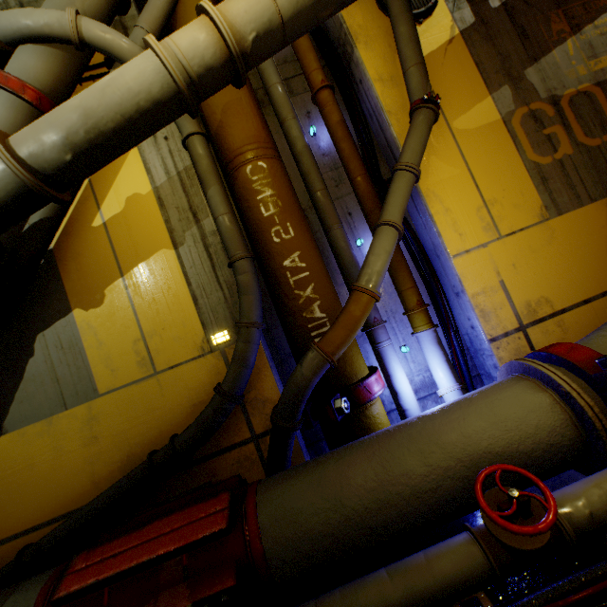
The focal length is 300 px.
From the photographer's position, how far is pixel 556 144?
3744 mm

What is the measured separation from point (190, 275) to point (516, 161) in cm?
417

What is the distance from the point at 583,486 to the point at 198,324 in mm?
3427

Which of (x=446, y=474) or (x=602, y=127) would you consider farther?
(x=602, y=127)

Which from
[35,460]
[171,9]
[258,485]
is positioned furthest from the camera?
[171,9]

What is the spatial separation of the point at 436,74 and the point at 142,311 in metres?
4.62

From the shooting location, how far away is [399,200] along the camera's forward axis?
3.22 m

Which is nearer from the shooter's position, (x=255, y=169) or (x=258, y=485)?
(x=258, y=485)

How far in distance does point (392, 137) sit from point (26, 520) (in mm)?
6001

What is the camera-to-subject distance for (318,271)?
3.36 meters

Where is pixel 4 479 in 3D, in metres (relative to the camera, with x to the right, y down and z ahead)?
(-3.23, 1.90, 3.27)

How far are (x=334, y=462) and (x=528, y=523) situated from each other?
3.98 ft

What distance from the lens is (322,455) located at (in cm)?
254

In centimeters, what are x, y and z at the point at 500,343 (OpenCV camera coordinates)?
(226, 46, 349)

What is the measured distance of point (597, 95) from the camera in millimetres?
3818

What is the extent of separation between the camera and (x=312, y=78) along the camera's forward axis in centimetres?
386

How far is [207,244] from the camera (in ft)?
11.7

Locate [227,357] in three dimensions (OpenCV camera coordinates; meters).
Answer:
(-0.86, 0.61, 3.43)

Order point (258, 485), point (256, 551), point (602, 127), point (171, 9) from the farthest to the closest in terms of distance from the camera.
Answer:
point (602, 127) > point (171, 9) > point (258, 485) > point (256, 551)

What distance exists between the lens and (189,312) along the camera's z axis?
3477 mm

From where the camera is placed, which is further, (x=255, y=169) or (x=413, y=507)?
(x=255, y=169)

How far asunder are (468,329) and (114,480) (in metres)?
4.42

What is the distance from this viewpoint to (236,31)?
100 inches
